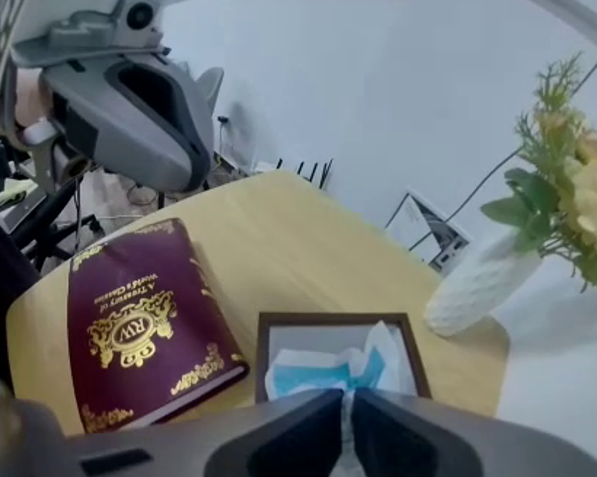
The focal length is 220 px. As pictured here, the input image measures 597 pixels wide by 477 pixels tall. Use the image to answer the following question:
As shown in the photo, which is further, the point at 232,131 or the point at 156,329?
the point at 232,131

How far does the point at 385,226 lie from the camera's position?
85.8cm

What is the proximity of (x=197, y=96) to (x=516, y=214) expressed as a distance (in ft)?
0.833

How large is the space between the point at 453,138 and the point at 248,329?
73.8cm

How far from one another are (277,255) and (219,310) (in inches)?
5.22

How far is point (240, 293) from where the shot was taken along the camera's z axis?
0.271 m

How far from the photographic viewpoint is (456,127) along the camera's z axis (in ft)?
1.753

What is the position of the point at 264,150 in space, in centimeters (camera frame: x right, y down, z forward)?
(-20.7, -51.5, 129.8)

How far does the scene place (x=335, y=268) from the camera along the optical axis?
1.054 ft

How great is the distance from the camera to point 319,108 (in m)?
0.927

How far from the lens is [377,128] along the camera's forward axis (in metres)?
0.730

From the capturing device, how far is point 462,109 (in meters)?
0.502

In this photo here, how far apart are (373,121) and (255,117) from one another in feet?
2.564

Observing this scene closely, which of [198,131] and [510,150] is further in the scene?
[510,150]

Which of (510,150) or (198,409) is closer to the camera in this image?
(198,409)

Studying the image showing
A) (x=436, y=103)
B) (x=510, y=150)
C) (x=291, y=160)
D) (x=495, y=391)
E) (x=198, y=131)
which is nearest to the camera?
(x=198, y=131)

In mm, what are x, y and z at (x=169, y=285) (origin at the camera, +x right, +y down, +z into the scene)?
(-137, 45, 220)

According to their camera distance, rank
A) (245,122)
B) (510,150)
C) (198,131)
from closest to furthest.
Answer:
(198,131), (510,150), (245,122)

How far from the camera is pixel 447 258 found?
68.5 cm

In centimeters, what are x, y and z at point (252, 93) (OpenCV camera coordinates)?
(-28.3, -82.8, 120.2)

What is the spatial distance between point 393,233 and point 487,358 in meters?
0.624

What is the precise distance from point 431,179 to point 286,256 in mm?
607

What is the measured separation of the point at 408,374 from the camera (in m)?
0.135
